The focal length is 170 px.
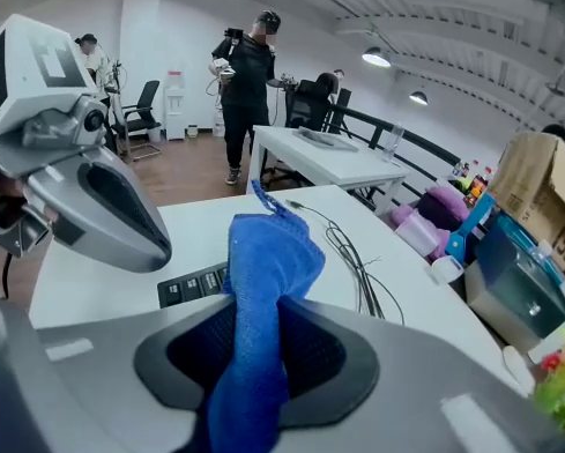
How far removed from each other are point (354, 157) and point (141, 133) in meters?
3.044

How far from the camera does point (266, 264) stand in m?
0.103

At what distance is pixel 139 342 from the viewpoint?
0.131 feet

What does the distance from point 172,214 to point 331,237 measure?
258 mm

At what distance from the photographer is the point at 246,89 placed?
3.343 ft

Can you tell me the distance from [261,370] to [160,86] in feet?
10.561

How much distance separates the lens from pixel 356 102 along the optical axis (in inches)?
132.39

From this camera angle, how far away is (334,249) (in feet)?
0.887

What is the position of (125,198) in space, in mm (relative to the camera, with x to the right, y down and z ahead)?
(-119, -20, 101)

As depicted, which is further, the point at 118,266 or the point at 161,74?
the point at 161,74

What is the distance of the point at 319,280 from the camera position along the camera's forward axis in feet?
0.728

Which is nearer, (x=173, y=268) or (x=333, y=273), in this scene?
(x=173, y=268)

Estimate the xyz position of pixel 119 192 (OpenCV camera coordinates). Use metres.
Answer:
(-0.124, -0.025, 0.099)

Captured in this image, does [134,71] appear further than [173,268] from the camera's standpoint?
Yes

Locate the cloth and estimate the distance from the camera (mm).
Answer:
(261, 302), 92 mm

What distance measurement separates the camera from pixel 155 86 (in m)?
1.330

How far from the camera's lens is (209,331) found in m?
0.066

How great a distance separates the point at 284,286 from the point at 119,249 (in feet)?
0.339
